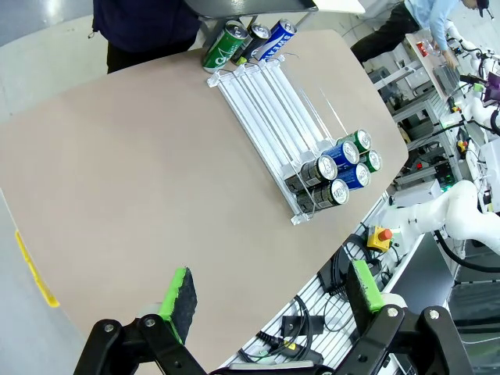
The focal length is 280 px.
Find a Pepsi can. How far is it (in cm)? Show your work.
Position in the image: (344, 154)
Opposite edges: (336, 145), (348, 167)
Apparent size = sqrt((348 - 336)**2 + (167 - 145)**2) = 25 px
True size ~ 5.3 cm
Depth = focal length * true size / apparent size = 280 * 5.3 / 25 = 59.4 cm
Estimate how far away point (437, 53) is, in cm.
207.2
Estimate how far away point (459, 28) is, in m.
2.759
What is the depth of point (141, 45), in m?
0.545
